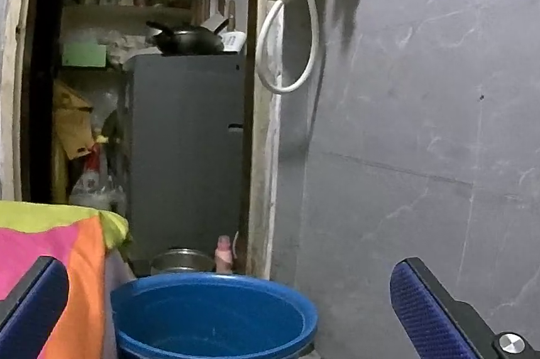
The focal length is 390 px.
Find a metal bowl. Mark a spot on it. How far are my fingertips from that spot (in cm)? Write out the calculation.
Where the fingertips would meet: at (227, 254), depth ≈ 12.9 cm
Metal bowl: at (181, 260), depth ≈ 130.9 cm
Ahead = object depth − fingertip depth = 130.9 − 12.9 = 118.0 cm
Right of the fingertips ≈ -15.2 cm
Down from the fingertips ≈ 35.8 cm
Distance = √(ahead² + right² + down²) = √(118.0² + (-15.2)² + 35.8²) = 124.2 cm
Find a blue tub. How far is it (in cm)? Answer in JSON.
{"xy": [209, 348], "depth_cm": 55.7}
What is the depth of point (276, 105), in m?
1.05
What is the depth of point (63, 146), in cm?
176.9
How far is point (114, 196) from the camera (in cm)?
181.3
